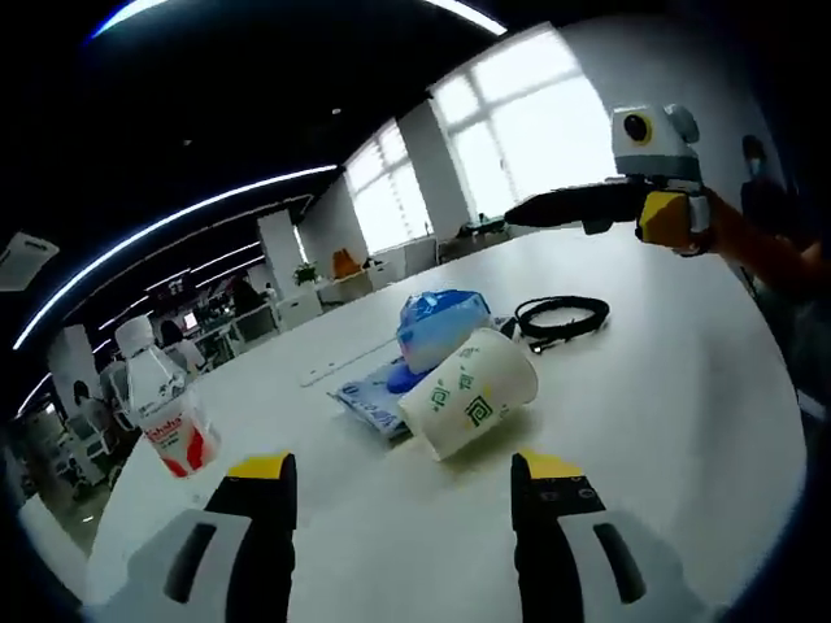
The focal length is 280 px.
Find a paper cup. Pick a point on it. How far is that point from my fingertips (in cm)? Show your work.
Where the fingertips would meet: pixel (403, 437), depth ≈ 12.4 cm
Paper cup: pixel (486, 379), depth ≈ 17.1 cm
Forward = object depth - fingertip depth = 17.1 - 12.4 = 4.7 cm
Right of the fingertips ≈ 5.2 cm
Down from the fingertips ≈ -2.0 cm
Distance = √(forward² + right² + down²) = √(4.7² + 5.2² + (-2.0)²) = 7.3 cm
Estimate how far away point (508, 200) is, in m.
2.355
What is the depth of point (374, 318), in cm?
67.1
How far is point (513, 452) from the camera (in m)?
0.170
